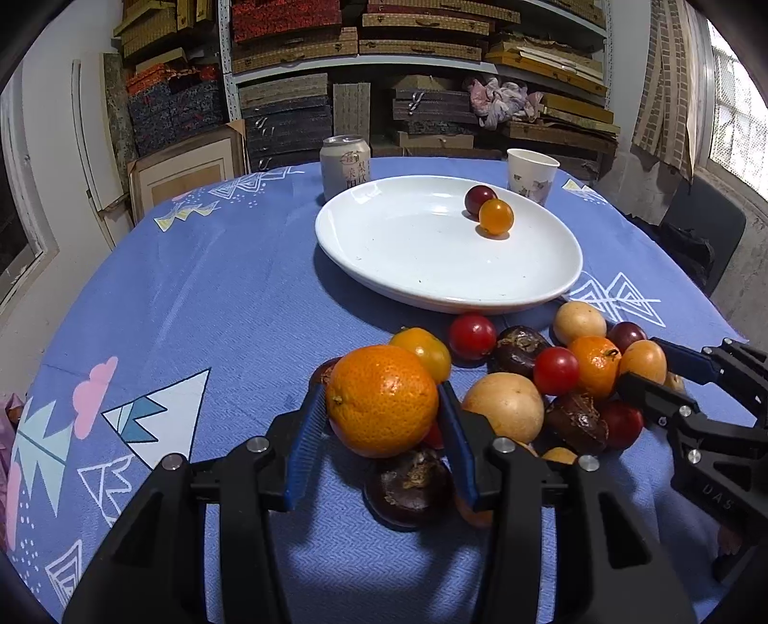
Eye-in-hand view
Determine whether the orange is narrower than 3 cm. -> Nope.
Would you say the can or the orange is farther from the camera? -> can
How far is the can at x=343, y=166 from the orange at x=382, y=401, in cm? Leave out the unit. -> 30.9
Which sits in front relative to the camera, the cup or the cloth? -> cloth
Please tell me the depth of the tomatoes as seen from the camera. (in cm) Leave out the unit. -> 17.1
